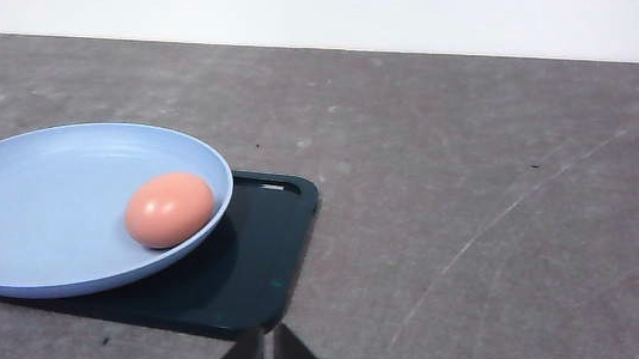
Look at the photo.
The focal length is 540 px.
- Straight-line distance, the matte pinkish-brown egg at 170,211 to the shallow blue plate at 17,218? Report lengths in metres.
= 0.119
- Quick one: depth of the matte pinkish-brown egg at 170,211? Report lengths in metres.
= 0.312
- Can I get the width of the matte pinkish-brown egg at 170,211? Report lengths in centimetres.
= 5.5
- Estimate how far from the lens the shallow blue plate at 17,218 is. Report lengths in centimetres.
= 36.0
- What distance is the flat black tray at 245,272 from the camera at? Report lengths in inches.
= 12.6
